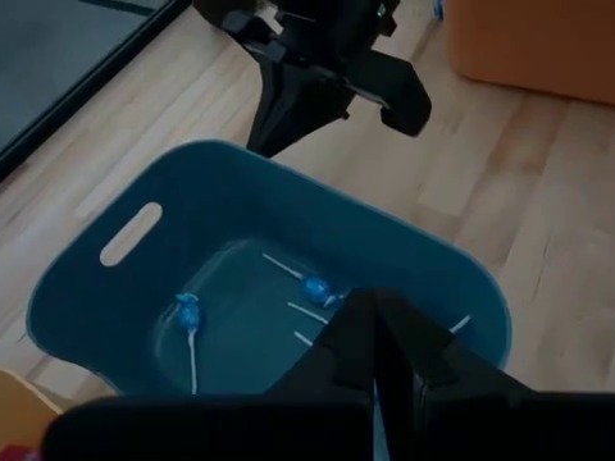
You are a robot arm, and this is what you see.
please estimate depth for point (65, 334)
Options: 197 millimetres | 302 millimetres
302 millimetres
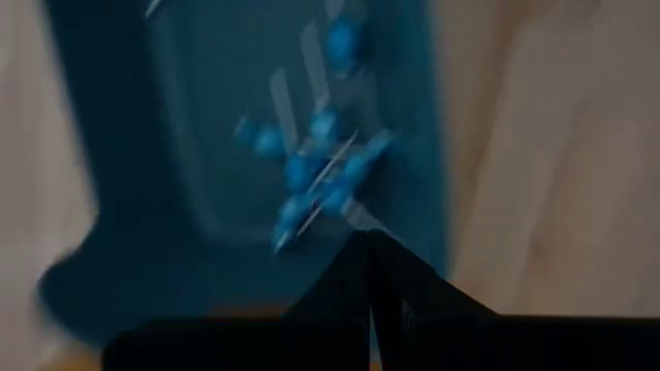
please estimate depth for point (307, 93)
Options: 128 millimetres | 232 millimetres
232 millimetres
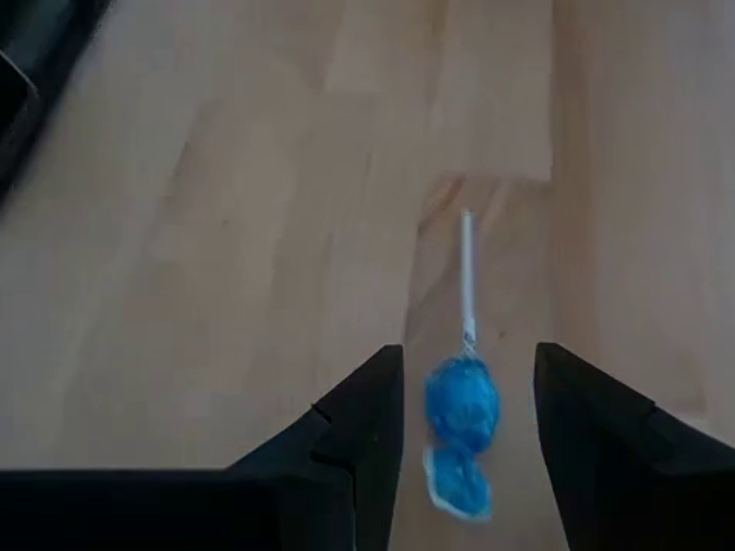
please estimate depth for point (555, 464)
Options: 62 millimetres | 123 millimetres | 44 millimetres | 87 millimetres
87 millimetres
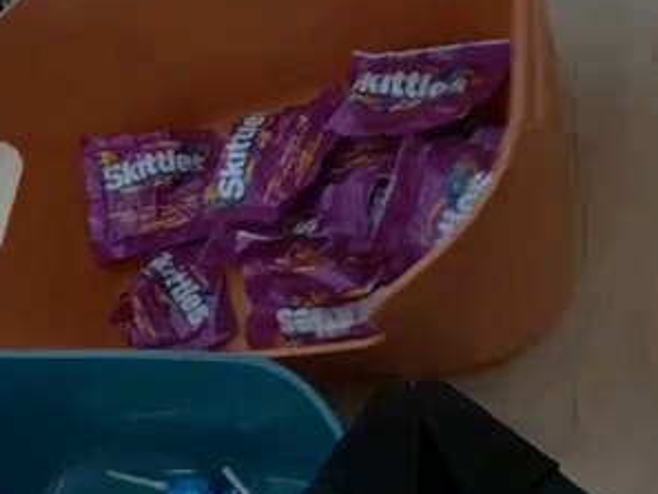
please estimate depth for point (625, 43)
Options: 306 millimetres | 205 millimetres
306 millimetres
